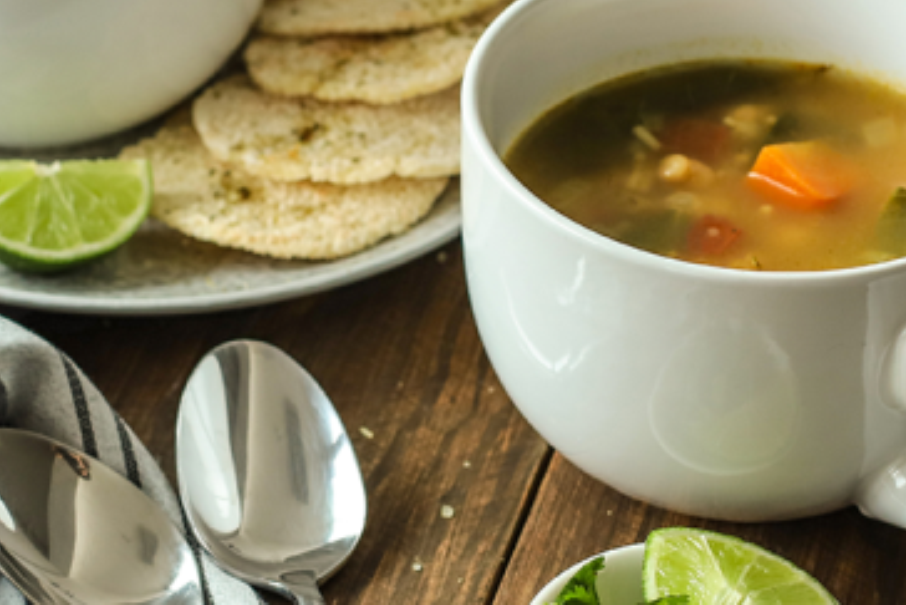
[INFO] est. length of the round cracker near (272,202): 64 millimeters.
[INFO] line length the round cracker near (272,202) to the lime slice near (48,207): 49 millimeters.
